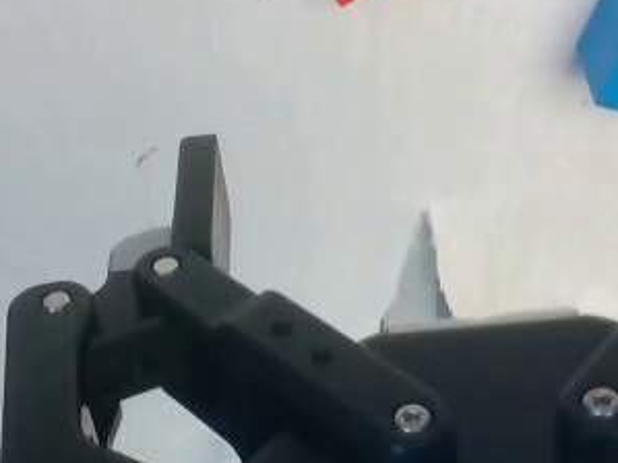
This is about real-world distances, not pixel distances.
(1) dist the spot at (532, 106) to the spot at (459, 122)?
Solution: 37mm
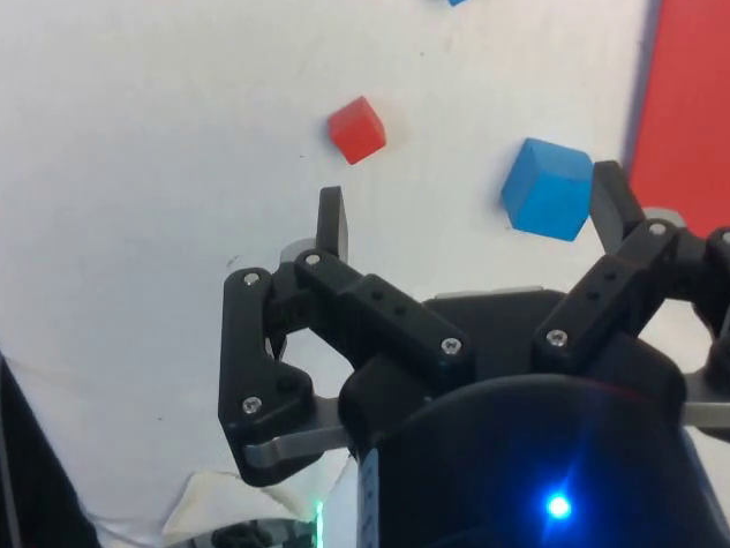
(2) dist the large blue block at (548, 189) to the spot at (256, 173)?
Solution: 213mm
